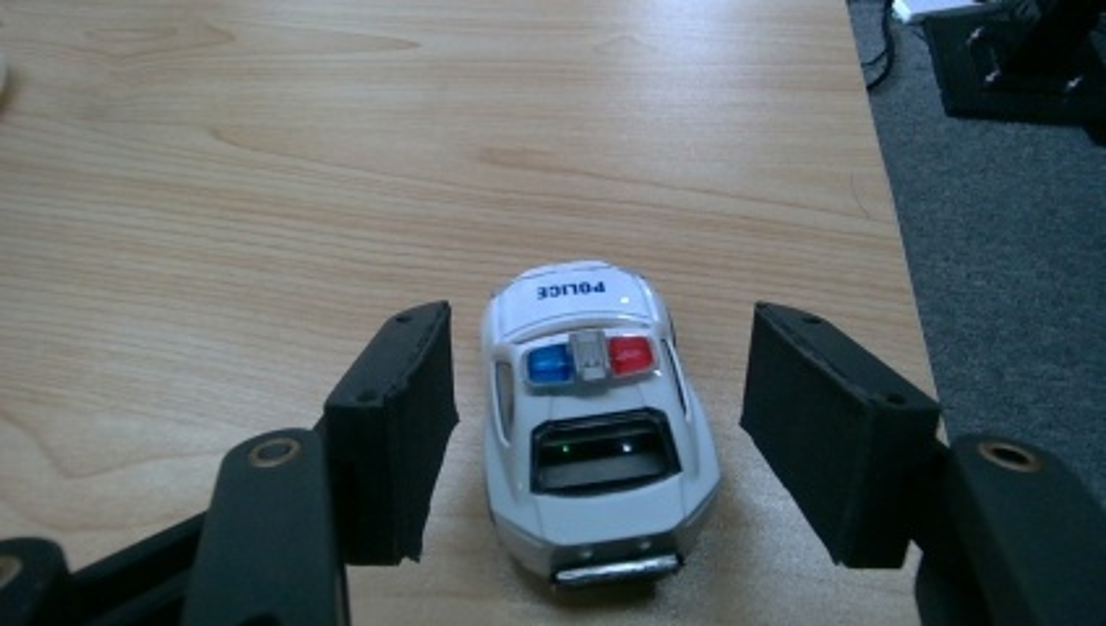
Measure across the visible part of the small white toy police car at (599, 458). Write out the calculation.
Actual size: about 6.5 cm
Edge pixels: (575, 262), (615, 577)
Apparent size = sqrt((615 - 575)^2 + (577 - 262)^2) = 318 px
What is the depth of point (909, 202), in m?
0.99
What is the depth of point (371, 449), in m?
0.07
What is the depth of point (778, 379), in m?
0.09
